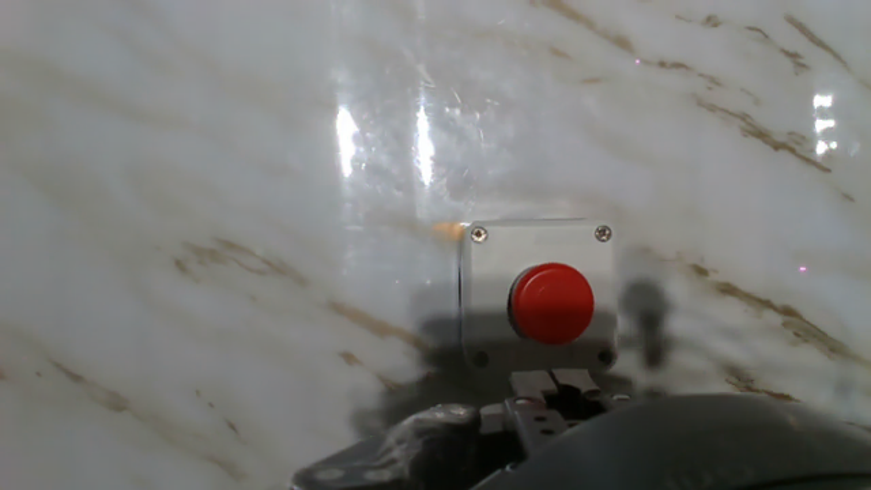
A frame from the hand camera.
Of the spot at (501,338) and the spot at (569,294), the spot at (569,294) is higher.
